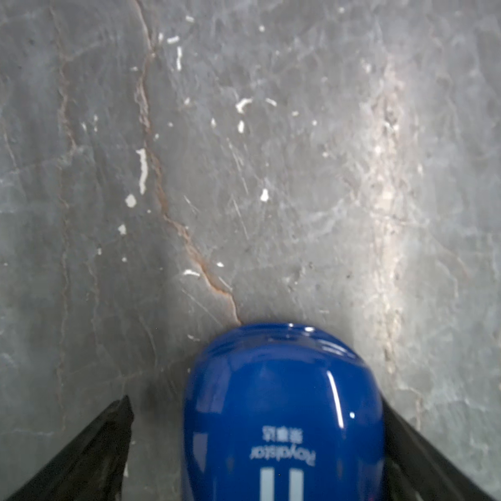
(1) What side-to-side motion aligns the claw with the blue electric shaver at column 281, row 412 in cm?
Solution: right: 0.9
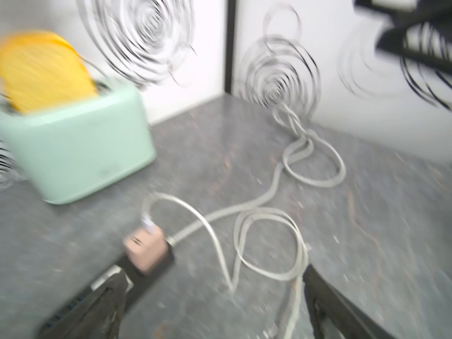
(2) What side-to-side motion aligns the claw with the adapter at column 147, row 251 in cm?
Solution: left: 7.7
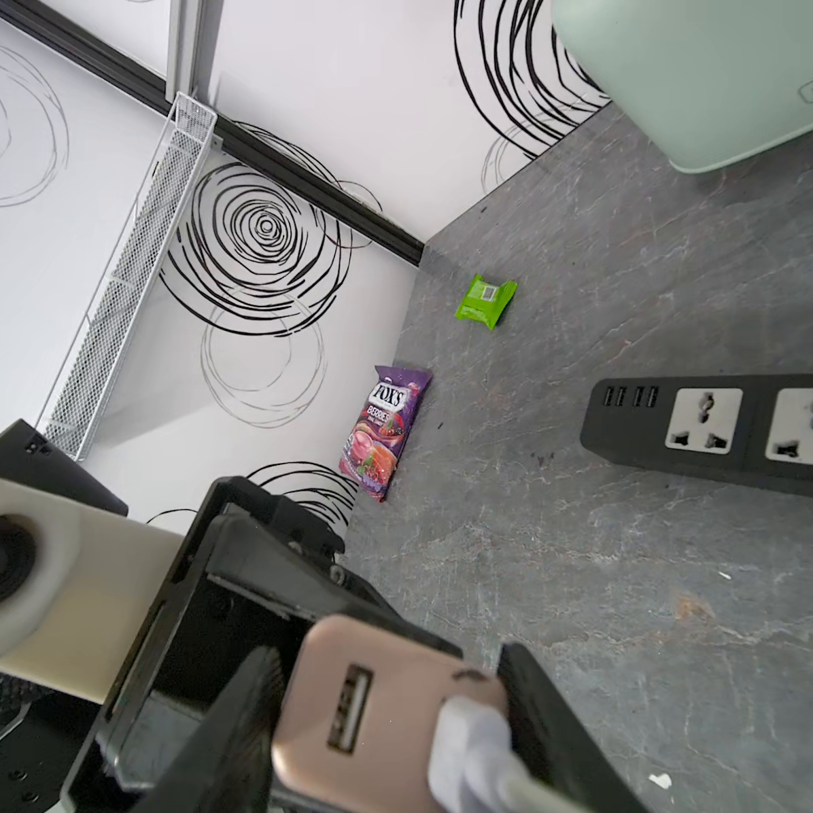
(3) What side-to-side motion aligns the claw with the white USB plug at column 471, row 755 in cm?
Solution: right: 1.2
